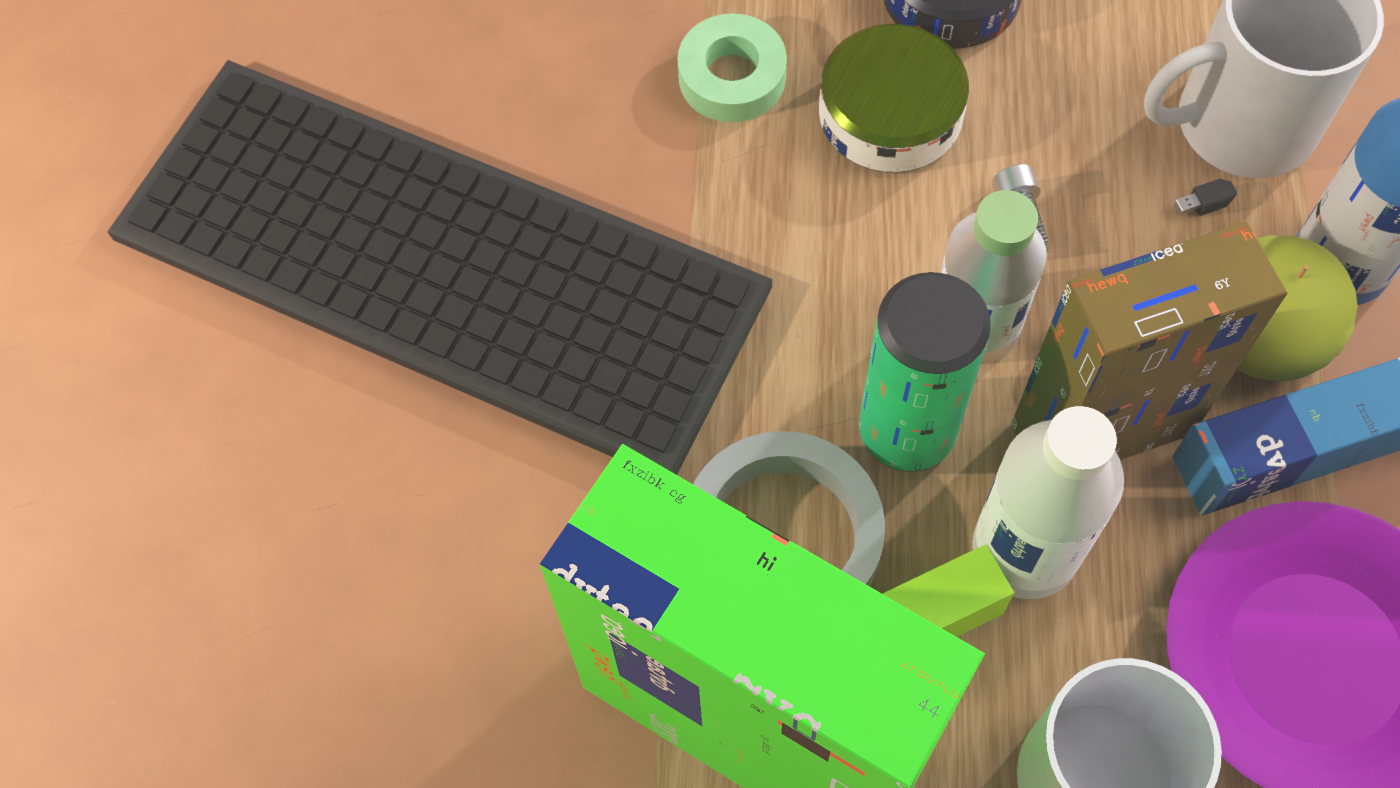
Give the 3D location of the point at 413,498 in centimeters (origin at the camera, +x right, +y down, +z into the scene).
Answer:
(-15.4, 5.6, 87.5)

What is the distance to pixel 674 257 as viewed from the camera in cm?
91.1

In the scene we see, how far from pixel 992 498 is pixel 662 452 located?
0.180m

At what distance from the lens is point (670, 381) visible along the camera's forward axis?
2.889 ft

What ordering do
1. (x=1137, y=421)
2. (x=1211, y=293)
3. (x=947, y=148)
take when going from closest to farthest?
1. (x=1211, y=293)
2. (x=1137, y=421)
3. (x=947, y=148)

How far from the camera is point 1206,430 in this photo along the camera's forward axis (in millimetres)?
832

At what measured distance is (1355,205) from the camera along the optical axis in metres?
0.836

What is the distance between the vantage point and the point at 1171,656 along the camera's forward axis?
31.96 inches

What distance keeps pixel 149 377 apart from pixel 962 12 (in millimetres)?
509

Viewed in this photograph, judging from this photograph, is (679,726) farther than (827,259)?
No

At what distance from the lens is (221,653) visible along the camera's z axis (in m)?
0.842

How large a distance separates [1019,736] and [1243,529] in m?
0.159

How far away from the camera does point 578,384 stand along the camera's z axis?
0.881 m

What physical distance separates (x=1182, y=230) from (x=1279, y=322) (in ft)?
0.374

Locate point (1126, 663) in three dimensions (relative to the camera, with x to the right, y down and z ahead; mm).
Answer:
(195, 123, 745)

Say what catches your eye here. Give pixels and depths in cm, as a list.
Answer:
- plate (1296, 644): 82.8 cm

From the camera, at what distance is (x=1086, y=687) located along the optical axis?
0.777 metres

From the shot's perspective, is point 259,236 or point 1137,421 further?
point 259,236
